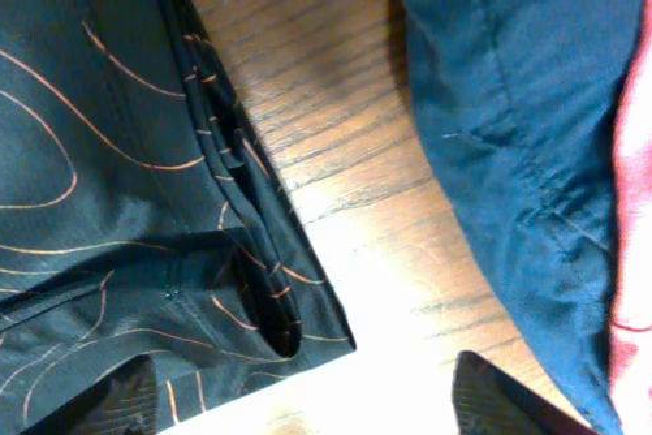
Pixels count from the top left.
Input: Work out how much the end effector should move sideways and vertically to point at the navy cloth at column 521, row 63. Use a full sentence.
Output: To aim the arm at the navy cloth at column 521, row 63, jog it 0.052 m to the right and 0.066 m up.
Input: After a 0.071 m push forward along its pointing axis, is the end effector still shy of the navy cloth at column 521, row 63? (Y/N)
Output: N
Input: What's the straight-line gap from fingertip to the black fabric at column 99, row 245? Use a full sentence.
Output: Measured from the fingertips, the black fabric at column 99, row 245 is 0.088 m away.
